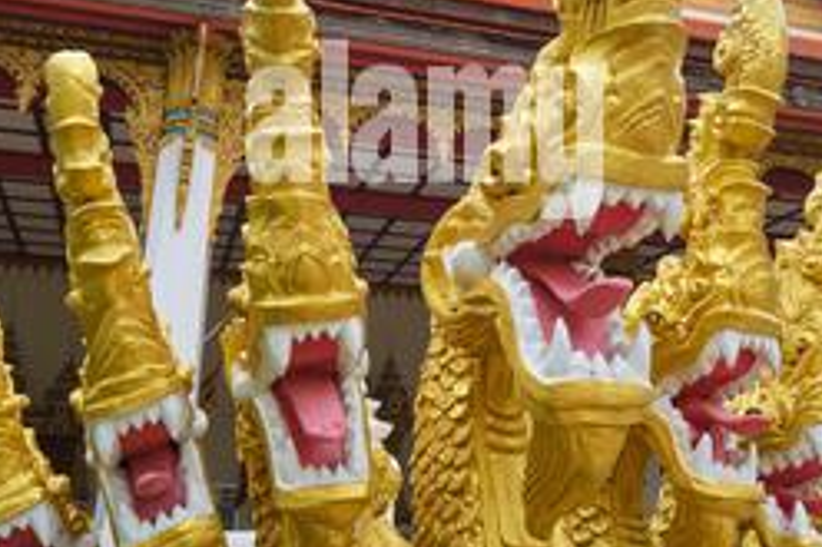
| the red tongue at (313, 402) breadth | 0.12 m. |
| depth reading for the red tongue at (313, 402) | 2.17 m. |
